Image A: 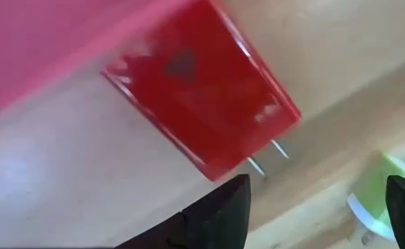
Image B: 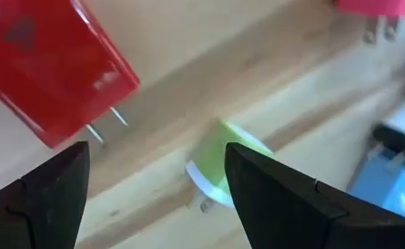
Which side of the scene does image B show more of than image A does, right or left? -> Right.
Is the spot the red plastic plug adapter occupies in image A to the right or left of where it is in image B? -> Right.
